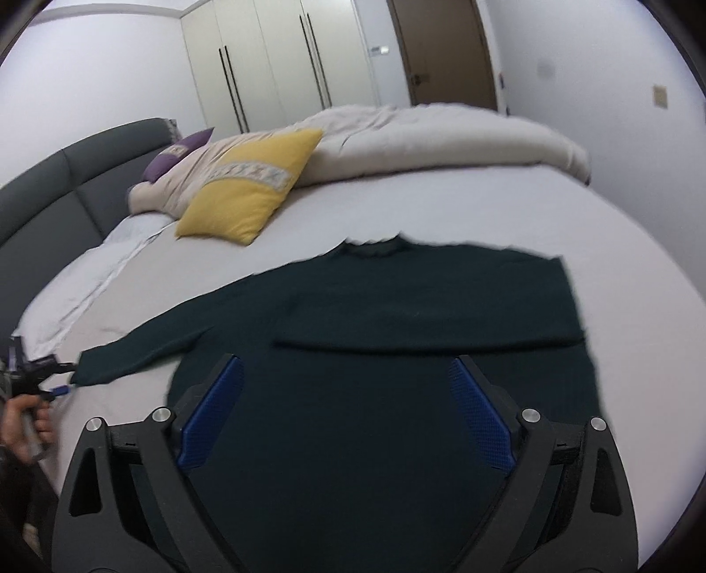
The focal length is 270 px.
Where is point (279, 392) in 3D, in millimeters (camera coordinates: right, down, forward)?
(-74, 108, 262)

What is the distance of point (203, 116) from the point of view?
195.3 centimetres

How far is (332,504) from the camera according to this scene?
0.536 ft

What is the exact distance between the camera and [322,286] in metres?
0.39

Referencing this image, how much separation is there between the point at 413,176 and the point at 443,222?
32.3cm

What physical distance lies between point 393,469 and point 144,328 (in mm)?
474

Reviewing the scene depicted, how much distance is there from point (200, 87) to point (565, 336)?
118.61 inches

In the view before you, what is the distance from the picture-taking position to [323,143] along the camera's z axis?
2.694 ft

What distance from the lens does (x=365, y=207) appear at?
62.4cm

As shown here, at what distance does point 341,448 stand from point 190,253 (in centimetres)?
64.9

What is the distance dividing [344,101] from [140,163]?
5.143ft

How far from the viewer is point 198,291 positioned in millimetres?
474

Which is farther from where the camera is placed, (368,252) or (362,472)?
(368,252)

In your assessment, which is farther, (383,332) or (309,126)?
(309,126)

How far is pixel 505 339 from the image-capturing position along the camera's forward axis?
25.0 centimetres

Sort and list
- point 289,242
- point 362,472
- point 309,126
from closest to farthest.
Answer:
point 362,472
point 289,242
point 309,126

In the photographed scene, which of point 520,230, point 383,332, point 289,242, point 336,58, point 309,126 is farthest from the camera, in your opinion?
point 336,58

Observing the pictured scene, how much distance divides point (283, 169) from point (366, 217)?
33.6 centimetres

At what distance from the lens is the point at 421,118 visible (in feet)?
3.11

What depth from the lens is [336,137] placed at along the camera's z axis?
852 mm

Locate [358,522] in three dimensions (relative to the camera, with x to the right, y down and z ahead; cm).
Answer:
(0.5, 17.4, 14.9)

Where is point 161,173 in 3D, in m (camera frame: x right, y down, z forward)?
(-0.889, -0.538, 0.981)

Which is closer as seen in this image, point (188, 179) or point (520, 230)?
point (520, 230)
